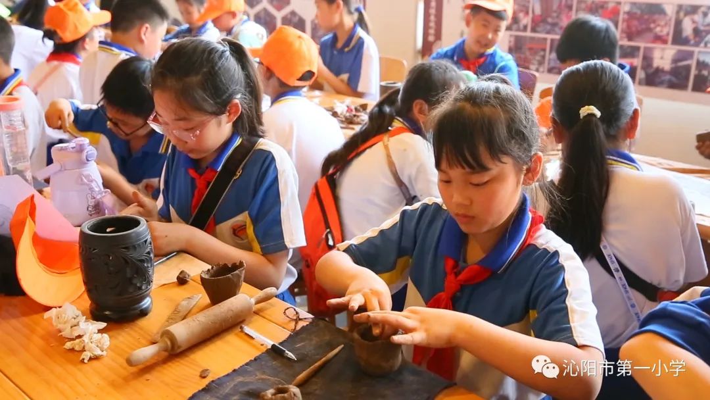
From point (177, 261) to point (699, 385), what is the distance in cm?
107

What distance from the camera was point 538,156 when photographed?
1.26 m

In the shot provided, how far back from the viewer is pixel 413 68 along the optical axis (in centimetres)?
220

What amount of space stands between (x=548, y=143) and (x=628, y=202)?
0.49 metres

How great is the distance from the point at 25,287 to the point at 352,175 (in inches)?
46.4

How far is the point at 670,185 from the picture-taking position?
170 centimetres

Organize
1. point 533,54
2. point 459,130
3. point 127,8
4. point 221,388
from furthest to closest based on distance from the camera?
point 533,54 > point 127,8 > point 459,130 > point 221,388

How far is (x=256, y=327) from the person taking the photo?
1.13 m

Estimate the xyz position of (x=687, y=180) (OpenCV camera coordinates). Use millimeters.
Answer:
(1330, -77, 2393)

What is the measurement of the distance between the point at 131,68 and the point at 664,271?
1870 mm

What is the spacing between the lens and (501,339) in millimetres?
1046

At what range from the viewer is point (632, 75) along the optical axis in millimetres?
4008

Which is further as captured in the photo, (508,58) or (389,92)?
(508,58)

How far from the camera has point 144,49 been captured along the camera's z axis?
3205 millimetres

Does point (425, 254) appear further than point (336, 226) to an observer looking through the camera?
No

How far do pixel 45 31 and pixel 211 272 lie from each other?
9.88 feet

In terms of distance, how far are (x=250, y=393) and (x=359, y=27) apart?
3.64 metres

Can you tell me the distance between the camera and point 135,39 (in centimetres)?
317

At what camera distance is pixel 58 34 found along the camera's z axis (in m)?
3.28

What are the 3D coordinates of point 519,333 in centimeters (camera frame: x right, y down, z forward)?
(29, 24, 107)

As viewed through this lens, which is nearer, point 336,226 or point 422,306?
point 422,306

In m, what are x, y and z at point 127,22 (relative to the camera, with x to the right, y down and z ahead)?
(-1.19, -0.92, 3.13)

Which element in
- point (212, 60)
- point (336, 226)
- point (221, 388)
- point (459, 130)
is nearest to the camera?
point (221, 388)
